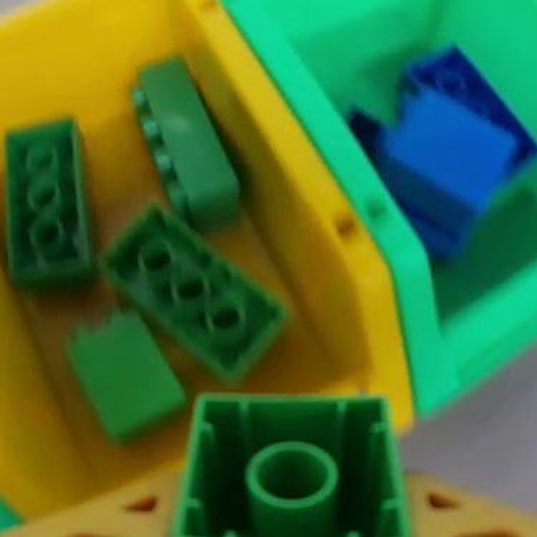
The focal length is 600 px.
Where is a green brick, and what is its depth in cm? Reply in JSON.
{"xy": [189, 291], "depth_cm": 20.9}
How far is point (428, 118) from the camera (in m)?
0.200
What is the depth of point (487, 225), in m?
0.247
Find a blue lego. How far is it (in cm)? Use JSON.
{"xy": [448, 73], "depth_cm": 24.8}
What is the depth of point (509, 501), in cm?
20.3
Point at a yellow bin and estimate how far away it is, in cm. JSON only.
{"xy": [66, 55], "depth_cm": 20.8}
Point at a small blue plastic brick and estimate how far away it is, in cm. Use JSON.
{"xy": [444, 161], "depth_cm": 19.5}
